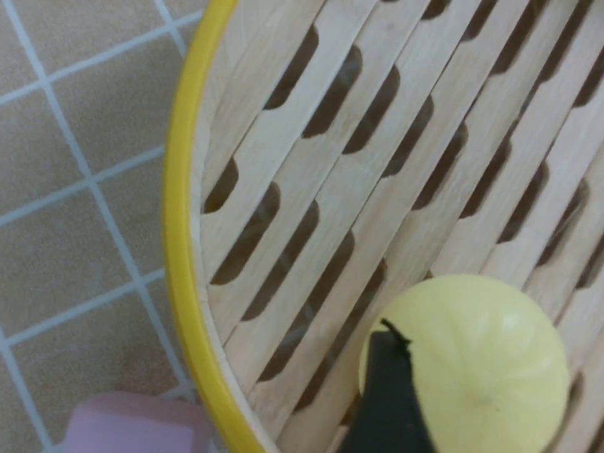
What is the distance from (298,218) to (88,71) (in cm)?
9.9

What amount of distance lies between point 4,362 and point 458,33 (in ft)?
0.617

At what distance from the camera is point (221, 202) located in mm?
170

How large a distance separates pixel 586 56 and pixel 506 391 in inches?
4.72

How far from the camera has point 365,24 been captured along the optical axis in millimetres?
187

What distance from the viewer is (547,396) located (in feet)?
0.491

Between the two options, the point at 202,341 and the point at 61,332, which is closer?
the point at 202,341

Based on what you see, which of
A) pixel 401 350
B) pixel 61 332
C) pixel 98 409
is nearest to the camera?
pixel 401 350

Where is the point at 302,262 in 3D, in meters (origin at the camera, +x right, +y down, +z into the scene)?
(0.000, 0.011, 0.172)

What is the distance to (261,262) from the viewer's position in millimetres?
169

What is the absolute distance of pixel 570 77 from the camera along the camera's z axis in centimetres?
19.3

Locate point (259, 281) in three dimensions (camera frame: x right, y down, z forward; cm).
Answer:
(-1.3, 1.6, 16.8)

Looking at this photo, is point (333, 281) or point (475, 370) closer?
point (475, 370)

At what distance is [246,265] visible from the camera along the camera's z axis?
168mm

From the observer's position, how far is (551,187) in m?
0.187

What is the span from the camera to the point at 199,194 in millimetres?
164

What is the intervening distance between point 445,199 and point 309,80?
57 millimetres
